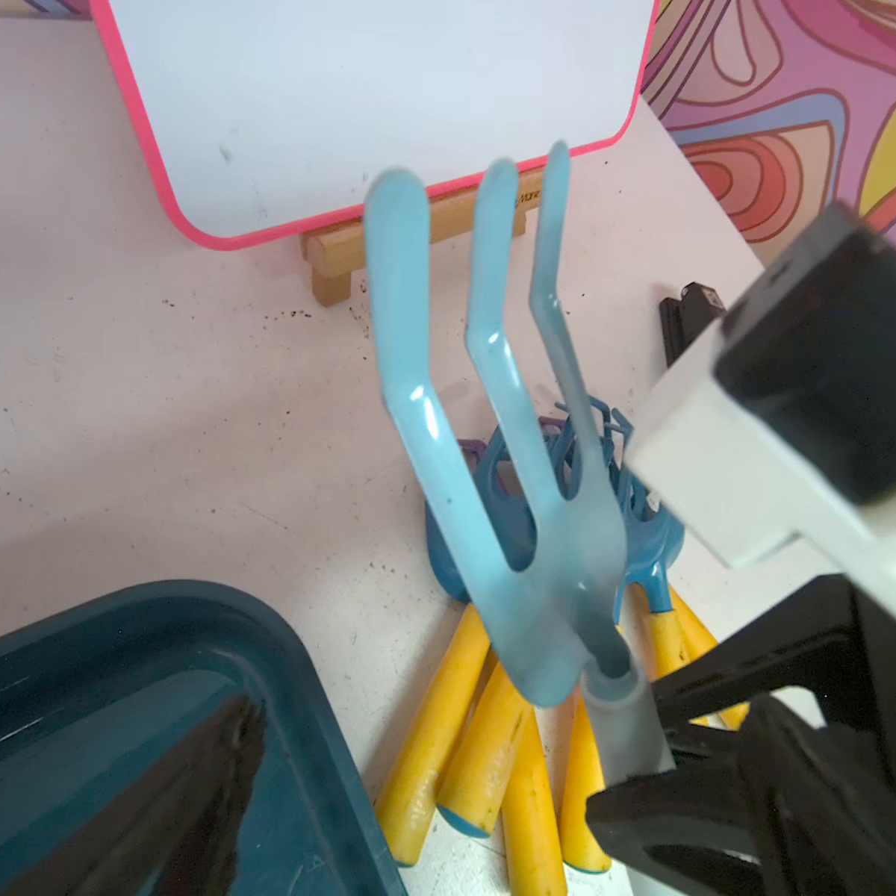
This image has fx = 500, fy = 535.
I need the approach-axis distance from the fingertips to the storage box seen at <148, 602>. For the fingertips to be even with the storage box seen at <148, 602>, the arm must advance 67 millimetres.
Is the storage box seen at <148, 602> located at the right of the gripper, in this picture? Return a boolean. false
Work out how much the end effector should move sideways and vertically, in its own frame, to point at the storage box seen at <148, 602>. The alignment correction needed for the storage box seen at <148, 602> in gripper coordinates is 118 millimetres left and 35 millimetres down.
